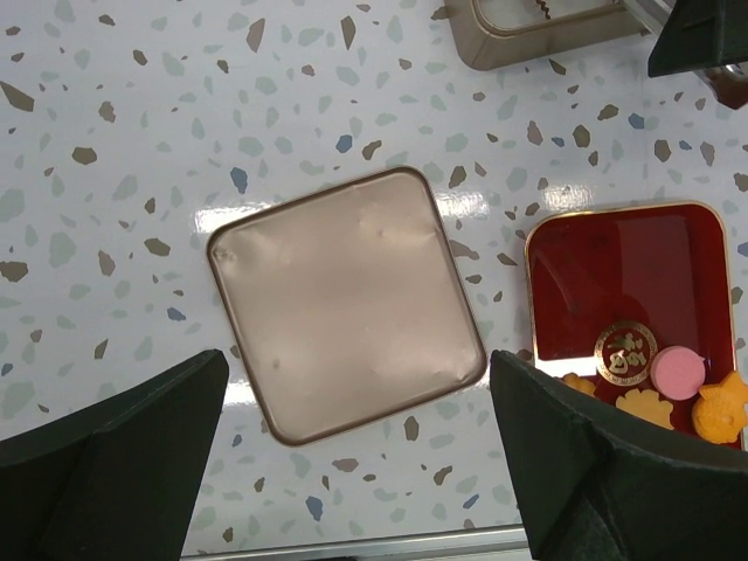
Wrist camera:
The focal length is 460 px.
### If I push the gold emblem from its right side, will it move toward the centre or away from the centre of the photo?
toward the centre

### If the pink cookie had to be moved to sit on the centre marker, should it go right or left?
left

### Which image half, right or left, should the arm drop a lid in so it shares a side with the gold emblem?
right

